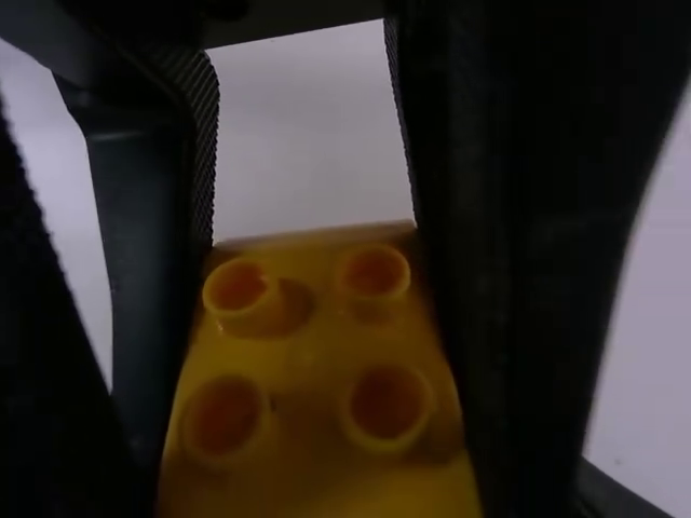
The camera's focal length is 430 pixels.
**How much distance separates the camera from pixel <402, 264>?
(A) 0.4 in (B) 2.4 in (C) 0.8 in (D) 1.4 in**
(B)

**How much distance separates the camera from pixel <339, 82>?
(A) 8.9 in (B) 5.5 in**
(A)

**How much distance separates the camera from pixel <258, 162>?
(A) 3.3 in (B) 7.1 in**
(B)

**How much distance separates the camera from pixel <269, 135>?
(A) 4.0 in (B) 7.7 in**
(B)

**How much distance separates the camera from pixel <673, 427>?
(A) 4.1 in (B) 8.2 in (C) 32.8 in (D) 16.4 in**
(A)

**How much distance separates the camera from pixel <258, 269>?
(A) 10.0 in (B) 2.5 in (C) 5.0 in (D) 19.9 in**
(B)

